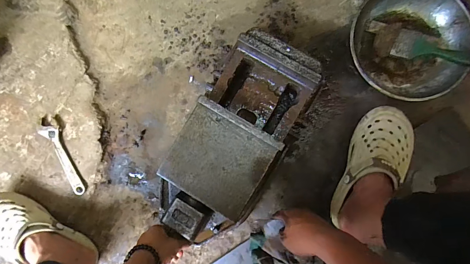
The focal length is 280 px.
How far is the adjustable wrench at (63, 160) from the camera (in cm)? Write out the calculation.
Edge pixels: (41, 119), (85, 191)
Real size parallel to the image plane ≈ 19.2 cm
Size in pixels = √((85 - 41)² + (191 - 119)²) = 84 px
Depth = focal length × real size / size in pixels = 280 × 19.2 / 84 = 64.0 cm
